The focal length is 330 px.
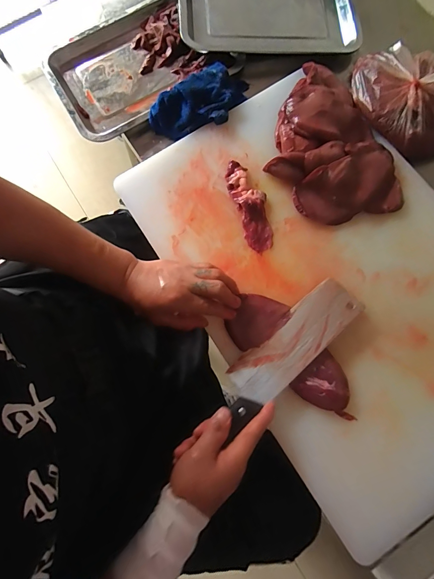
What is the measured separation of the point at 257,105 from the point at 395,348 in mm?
419

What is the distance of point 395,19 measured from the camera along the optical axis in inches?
22.77

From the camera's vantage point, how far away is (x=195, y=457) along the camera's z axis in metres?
0.373

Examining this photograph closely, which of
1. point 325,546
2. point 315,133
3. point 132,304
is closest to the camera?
point 132,304

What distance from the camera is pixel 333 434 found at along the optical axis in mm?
434

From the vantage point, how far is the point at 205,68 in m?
0.500

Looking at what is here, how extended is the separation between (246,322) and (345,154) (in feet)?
0.939

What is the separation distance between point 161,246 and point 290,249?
191 mm

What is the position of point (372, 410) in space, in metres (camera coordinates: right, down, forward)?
(0.198, 0.153, 0.445)

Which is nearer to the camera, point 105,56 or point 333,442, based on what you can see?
point 333,442

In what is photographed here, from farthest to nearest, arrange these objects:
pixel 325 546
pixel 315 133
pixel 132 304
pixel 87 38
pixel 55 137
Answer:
pixel 55 137 > pixel 325 546 > pixel 87 38 > pixel 315 133 > pixel 132 304

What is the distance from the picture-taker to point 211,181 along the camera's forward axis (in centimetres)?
49.2

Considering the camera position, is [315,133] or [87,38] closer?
[315,133]

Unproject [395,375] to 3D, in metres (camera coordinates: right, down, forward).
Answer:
(0.234, 0.111, 0.455)

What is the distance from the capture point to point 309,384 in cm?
43.8

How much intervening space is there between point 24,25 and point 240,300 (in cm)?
155.8

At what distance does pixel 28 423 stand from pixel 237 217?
360 millimetres

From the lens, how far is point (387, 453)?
1.436ft

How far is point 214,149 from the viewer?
49.8cm

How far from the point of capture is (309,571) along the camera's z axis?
118.9cm

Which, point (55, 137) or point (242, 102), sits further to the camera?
point (55, 137)

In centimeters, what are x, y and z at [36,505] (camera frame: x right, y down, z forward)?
(-12.5, 14.8, 22.9)

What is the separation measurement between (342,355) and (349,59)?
1.629 feet
